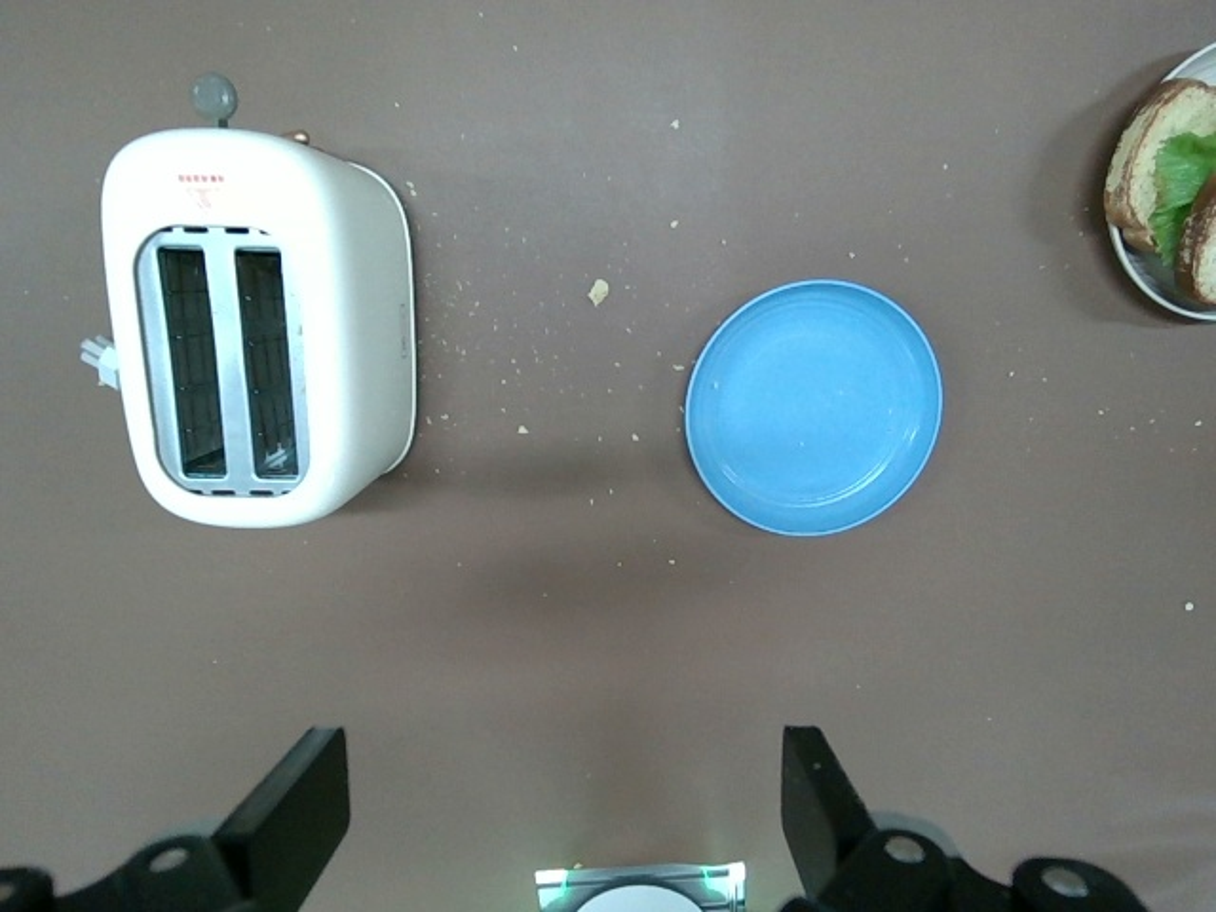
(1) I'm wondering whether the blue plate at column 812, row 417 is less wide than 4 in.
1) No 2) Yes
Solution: 1) No
